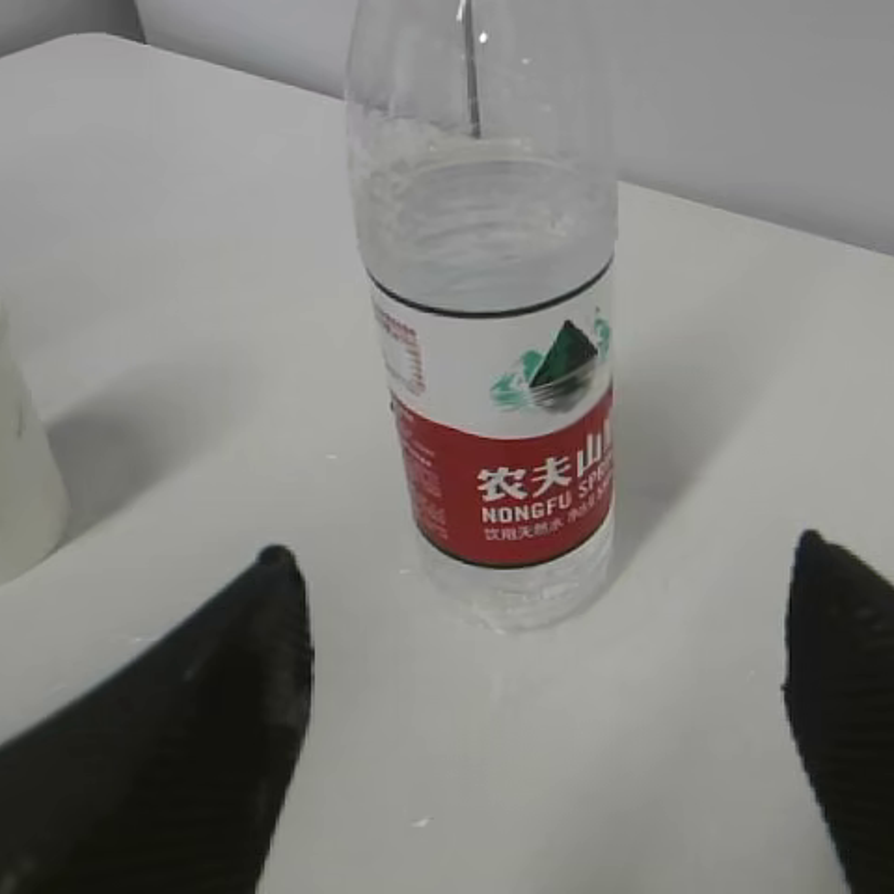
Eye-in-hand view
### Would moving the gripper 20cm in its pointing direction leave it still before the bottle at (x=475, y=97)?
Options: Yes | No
No

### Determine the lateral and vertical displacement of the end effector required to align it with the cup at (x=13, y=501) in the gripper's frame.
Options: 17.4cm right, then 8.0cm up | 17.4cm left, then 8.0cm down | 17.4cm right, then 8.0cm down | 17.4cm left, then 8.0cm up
17.4cm left, then 8.0cm down

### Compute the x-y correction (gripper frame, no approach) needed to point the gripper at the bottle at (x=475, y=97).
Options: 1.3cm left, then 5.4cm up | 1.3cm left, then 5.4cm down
1.3cm left, then 5.4cm up

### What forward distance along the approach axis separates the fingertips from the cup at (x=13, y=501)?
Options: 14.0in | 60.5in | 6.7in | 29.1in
6.7in

